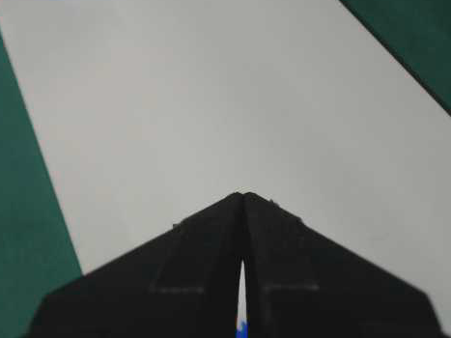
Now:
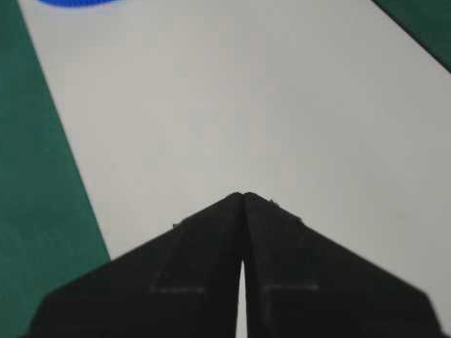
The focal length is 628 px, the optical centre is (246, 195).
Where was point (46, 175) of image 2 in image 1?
[17, 181]
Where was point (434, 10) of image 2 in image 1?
[415, 25]
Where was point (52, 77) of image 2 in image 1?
[23, 76]
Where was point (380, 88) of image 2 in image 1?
[359, 105]
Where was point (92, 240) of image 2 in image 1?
[63, 252]
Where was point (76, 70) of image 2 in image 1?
[49, 69]
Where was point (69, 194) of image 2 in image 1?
[40, 202]
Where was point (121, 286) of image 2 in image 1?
on the gripper
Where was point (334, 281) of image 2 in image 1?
on the gripper
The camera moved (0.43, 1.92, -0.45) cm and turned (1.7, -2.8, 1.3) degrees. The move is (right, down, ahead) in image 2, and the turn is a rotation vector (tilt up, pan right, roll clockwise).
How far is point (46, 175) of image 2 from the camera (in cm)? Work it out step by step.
Same point in image 1: (17, 181)
Lens distortion: small
With the camera's turn undone = (17, 181) rotated by (-1.7, 2.8, -1.3) degrees = (51, 204)
Disparity in y = 204 - 175 = 29 px
Pixels from centre = 204 - 195 = 9 px
Depth = (focal length * move down - pixels from centre * move ahead) / disparity = (628 * 1.92 - 9 * (-0.45)) / 29 = (1205.76 - (-4.05)) / 29 = 1209.81 / 29 = 41.7 cm
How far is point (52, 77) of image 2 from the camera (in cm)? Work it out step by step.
Same point in image 1: (23, 76)
Lens distortion: small
With the camera's turn undone = (23, 76) rotated by (-1.7, 2.8, -1.3) degrees = (56, 102)
Disparity in y = 102 - 77 = 25 px
Pixels from centre = 102 - 195 = -93 px
Depth = (focal length * move down - pixels from centre * move ahead) / disparity = (628 * 1.92 - (-93) * (-0.45)) / 25 = (1205.76 - 41.85) / 25 = 1163.91 / 25 = 46.6 cm
